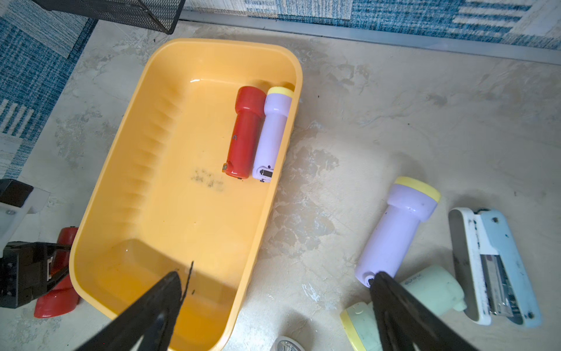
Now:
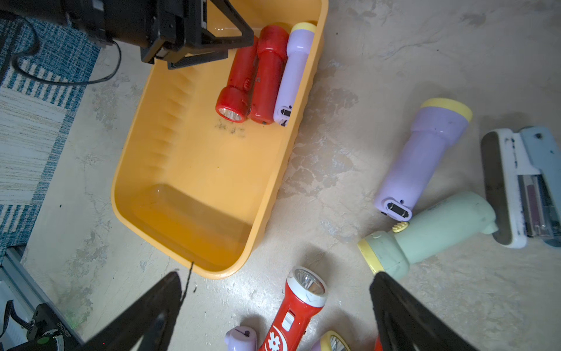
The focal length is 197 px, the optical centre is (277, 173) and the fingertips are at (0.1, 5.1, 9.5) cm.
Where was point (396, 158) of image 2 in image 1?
[375, 227]
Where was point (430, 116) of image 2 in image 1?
[404, 195]
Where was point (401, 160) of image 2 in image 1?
[379, 233]
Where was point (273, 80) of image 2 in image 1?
[251, 139]
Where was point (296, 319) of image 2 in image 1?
out of view
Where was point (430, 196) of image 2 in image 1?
[407, 264]
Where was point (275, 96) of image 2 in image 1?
[254, 155]
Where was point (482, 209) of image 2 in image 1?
[453, 289]
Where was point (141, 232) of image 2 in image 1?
[104, 307]
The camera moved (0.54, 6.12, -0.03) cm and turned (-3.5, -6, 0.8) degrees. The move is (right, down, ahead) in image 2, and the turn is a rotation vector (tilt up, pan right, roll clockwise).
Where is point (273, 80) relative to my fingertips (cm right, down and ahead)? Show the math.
Same point in image 1: (251, 139)
Lens distortion: small, but non-square pixels can throw off triangulation
Depth ~ 28.5 cm
Right of the camera ~ -0.5 cm
Down from the camera ~ -12.5 cm
From the fingertips = (right, down, depth) - fingertips = (-0.5, -12.5, 28.5) - (0.1, 5.1, 9.5) = (-0.6, -17.6, 19.0) cm
Between the fingers? no
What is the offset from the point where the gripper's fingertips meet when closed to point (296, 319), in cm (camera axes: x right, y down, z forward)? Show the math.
Same point in image 1: out of view, so can't triangulate
Depth ~ 21.9 cm
Right of the camera ~ 2.2 cm
Down from the camera ~ 15.1 cm
From the fingertips = (right, down, depth) - fingertips = (2.2, 15.1, 21.9) - (0.1, 5.1, 9.5) = (2.1, 10.0, 12.4) cm
Between the fingers? no
